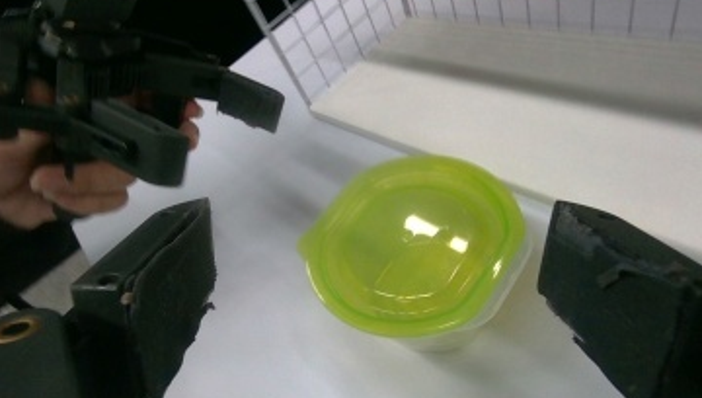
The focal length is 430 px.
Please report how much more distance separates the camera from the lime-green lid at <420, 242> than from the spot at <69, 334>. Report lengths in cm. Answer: roughly 15.3 cm
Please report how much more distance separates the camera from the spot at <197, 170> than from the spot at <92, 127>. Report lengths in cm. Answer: roughly 26.6 cm
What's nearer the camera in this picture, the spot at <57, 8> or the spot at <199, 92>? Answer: the spot at <57, 8>
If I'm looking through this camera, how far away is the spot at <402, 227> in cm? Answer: roughly 22.2 cm
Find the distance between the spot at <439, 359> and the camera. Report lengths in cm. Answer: roughly 22.7 cm
